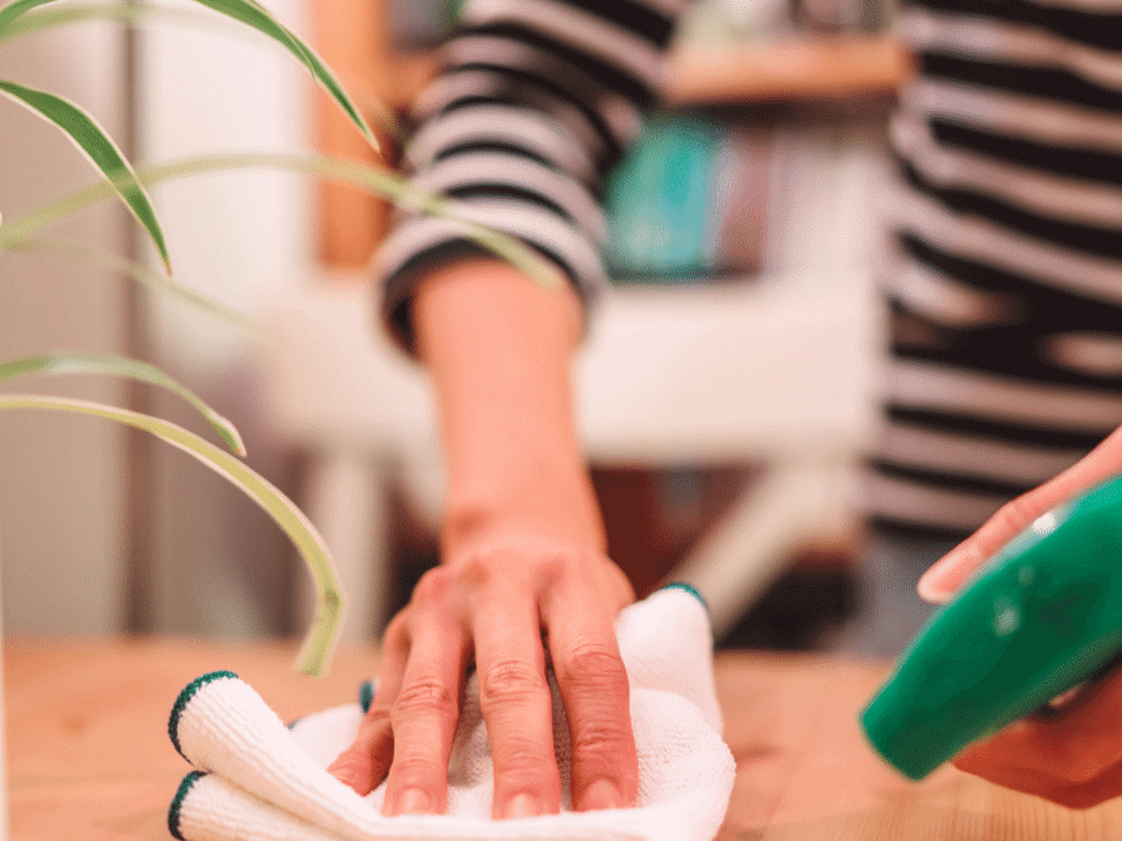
Seen from the camera, the green plant leaf located at (305,166) lies at a depth of 0.512 m.
